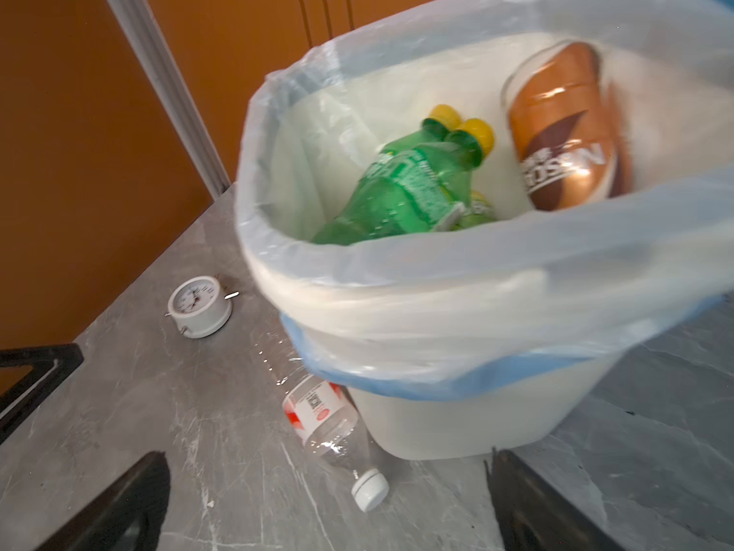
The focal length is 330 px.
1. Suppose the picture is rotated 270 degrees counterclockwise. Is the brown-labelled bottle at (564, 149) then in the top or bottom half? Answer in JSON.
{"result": "bottom"}
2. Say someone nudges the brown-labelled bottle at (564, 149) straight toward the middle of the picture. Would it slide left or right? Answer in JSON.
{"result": "left"}
